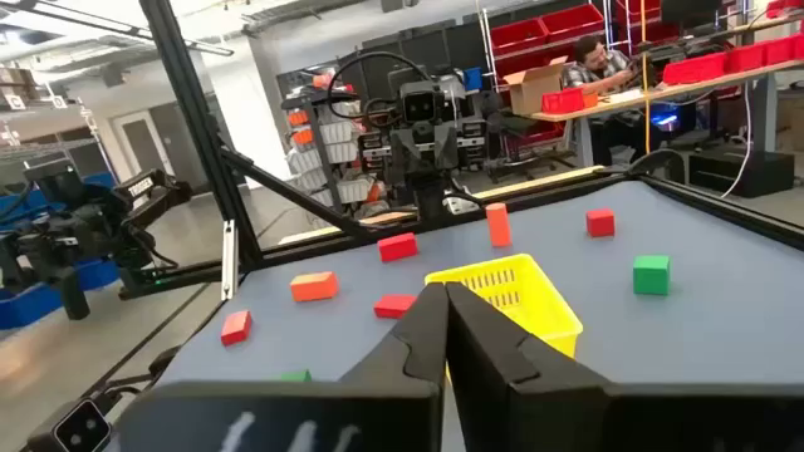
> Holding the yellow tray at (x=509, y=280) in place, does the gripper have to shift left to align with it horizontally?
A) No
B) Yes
A) No
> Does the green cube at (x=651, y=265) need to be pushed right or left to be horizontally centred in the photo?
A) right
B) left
B) left
